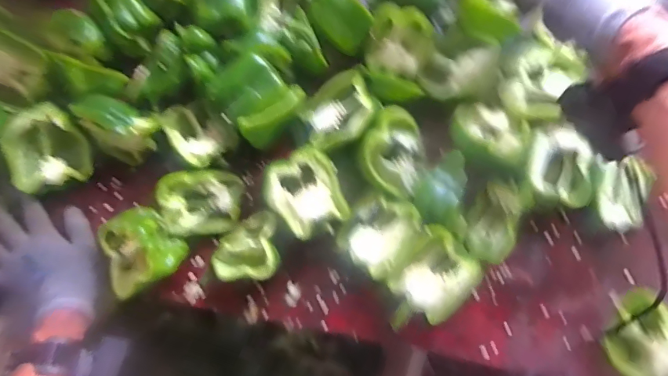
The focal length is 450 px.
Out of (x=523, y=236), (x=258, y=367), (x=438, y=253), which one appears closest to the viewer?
(x=438, y=253)

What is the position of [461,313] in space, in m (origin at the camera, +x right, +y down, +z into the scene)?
(0.148, 0.146, 0.518)

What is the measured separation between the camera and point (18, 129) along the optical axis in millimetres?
516

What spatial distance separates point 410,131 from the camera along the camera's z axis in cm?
50.7

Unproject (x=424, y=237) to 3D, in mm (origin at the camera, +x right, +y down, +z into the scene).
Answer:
(94, 52, 464)

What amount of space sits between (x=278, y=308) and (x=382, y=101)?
0.265 meters

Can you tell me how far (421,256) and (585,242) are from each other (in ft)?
0.665

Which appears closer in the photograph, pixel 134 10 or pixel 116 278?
pixel 116 278

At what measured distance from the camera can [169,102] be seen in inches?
21.39

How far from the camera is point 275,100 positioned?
0.488 metres

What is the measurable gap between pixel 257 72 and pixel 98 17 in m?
0.226

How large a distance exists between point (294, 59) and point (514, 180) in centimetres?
28.0

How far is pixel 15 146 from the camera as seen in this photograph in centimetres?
51.6

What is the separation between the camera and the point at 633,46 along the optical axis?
32.9cm

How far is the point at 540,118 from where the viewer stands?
1.713 ft

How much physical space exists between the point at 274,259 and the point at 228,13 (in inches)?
11.36

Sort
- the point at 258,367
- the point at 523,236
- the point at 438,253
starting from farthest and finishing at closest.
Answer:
the point at 258,367 → the point at 523,236 → the point at 438,253

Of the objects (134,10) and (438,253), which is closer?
(438,253)

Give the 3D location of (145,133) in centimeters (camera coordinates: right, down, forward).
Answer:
(-21.7, -6.2, 51.2)

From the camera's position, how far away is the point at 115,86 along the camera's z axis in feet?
1.789

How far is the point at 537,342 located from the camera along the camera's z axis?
0.490m

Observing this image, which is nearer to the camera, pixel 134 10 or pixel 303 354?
pixel 134 10

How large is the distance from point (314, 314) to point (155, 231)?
196 mm
